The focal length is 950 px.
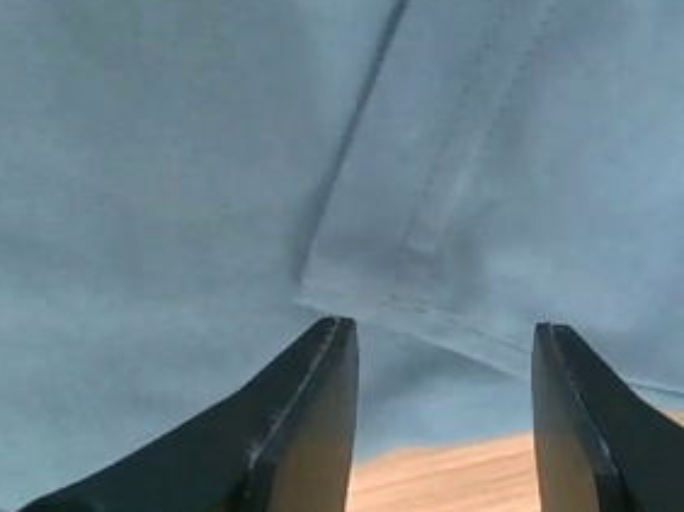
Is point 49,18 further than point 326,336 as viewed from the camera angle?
Yes

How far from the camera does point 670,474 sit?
0.085m

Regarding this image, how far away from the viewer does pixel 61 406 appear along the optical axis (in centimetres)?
18.8

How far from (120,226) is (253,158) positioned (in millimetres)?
26

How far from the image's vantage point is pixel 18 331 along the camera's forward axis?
7.10 inches

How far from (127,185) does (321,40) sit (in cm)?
4.2

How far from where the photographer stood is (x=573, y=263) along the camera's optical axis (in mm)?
185

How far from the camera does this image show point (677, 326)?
193 mm

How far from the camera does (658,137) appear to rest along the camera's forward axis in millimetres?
175

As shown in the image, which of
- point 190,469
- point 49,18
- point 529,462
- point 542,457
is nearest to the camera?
point 190,469

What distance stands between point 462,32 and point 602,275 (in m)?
0.058

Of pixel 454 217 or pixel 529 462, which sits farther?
pixel 529 462

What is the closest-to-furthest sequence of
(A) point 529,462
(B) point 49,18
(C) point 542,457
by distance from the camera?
(C) point 542,457 → (B) point 49,18 → (A) point 529,462

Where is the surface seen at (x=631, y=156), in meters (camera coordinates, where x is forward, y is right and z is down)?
(0.177, 0.055, -0.019)

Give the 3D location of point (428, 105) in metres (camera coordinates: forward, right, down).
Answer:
(0.169, 0.016, -0.027)

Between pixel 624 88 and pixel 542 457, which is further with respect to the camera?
pixel 624 88

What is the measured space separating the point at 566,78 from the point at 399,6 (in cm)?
3.3

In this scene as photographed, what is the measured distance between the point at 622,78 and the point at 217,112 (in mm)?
73

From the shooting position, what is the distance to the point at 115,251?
0.176m

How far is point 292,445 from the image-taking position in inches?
3.83

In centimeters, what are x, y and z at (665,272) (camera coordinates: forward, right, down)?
(18.8, 6.6, 0.3)

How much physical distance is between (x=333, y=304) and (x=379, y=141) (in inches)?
1.31

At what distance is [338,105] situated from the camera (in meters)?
0.168
